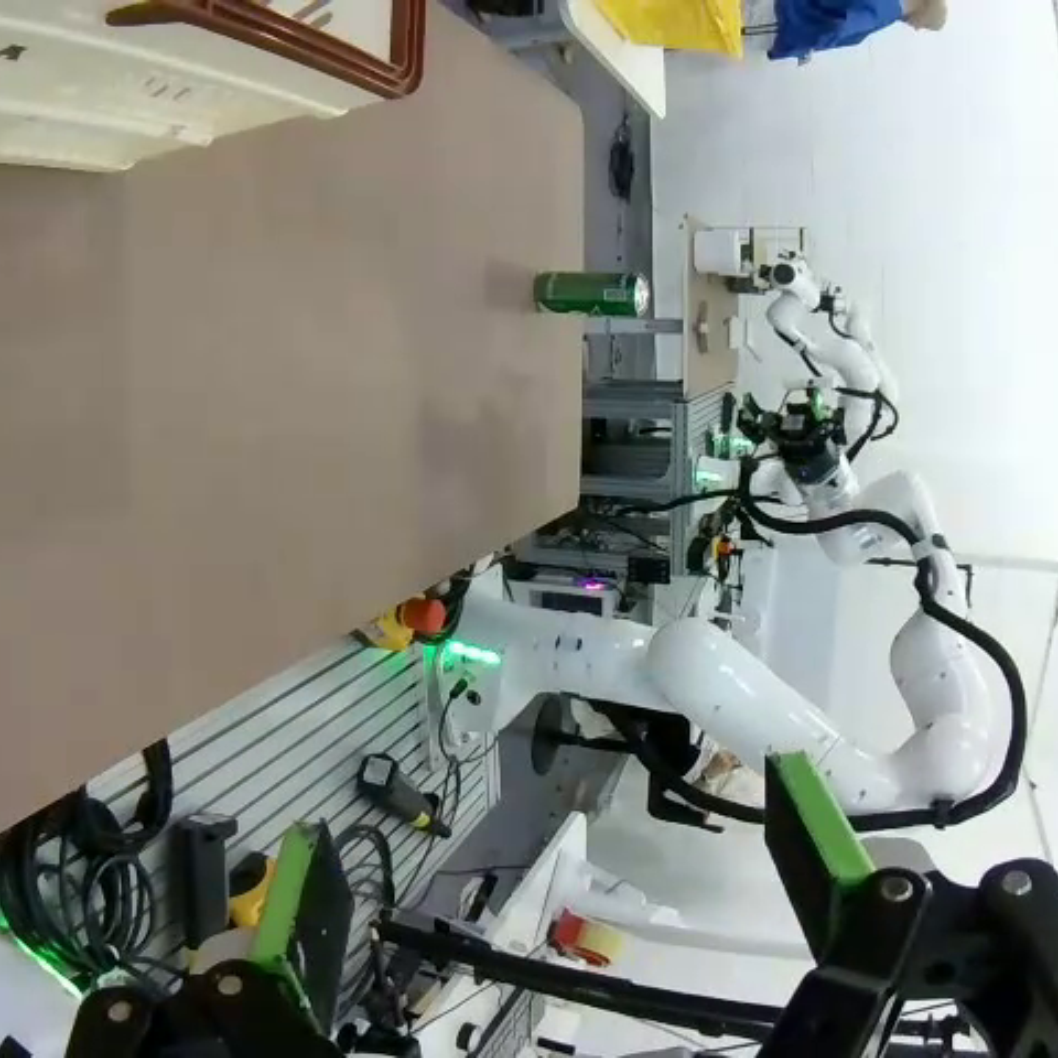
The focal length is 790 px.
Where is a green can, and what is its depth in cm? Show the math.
Pixel: (591, 294)
Endpoints: (533, 290), (648, 296)
Size in the image = √((648 - 533)² + (296 - 290)²) = 115 px
True size ≈ 14.2 cm
Distance from the camera = focal length · true size / size in the image = 790 · 14.2 / 115 = 97.5 cm
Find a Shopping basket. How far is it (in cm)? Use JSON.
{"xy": [87, 76], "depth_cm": 22.6}
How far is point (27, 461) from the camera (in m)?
0.35
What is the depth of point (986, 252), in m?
3.51
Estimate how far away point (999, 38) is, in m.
3.06
